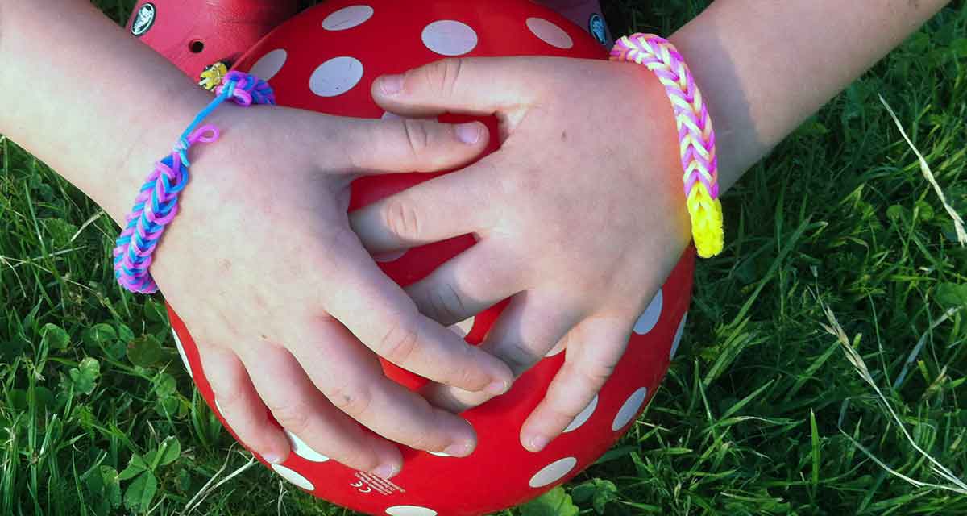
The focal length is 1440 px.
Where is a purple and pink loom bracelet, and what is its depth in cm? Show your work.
Location: (172, 186)
Endpoints: (118, 280), (243, 73)
Size in pixels = √((243 − 118)² + (280 − 73)²) = 242 px
Real size ≈ 5.5 cm
Depth = focal length × real size / size in pixels = 1440 × 5.5 / 242 = 32.7 cm
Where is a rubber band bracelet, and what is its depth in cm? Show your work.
Location: (686, 134)
Endpoints: (652, 35), (721, 250)
Size in pixels = √((721 − 652)² + (250 − 35)²) = 226 px
Real size ≈ 5.4 cm
Depth = focal length × real size / size in pixels = 1440 × 5.4 / 226 = 34.4 cm
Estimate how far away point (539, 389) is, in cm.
35.9
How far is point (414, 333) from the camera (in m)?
0.325
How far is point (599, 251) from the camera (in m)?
0.338
